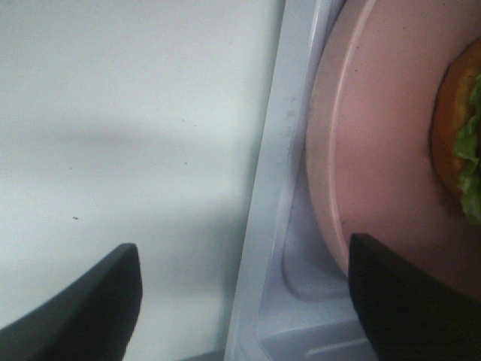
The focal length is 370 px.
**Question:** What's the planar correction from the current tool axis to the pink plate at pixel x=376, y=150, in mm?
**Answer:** 71 mm to the right and 11 mm up

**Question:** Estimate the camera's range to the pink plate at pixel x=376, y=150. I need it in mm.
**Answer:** 192 mm

